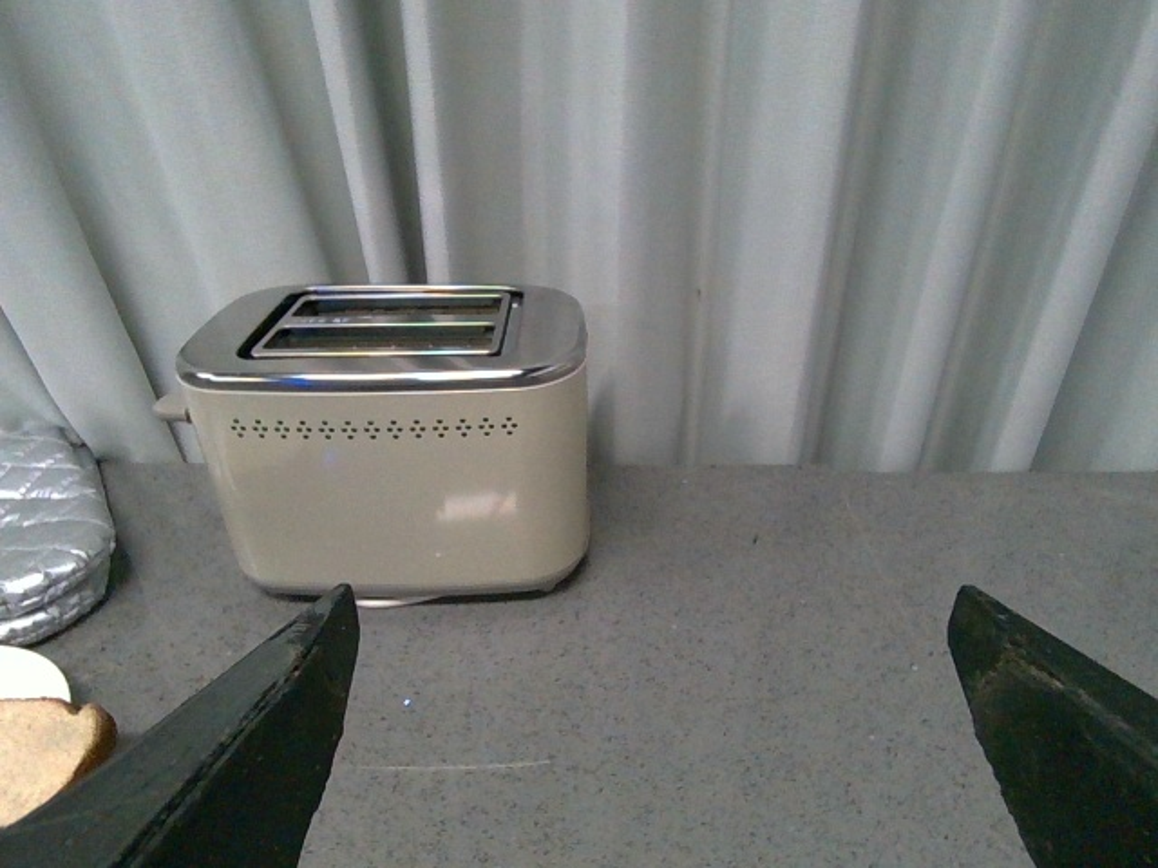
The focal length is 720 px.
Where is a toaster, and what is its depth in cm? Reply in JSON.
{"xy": [391, 433], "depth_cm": 42.0}
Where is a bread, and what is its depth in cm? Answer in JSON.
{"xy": [55, 742], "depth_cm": 37.7}
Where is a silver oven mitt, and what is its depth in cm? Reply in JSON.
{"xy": [55, 510], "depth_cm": 53.5}
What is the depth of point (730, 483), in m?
0.63
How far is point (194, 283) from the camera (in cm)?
59.5
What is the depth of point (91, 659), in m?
0.46
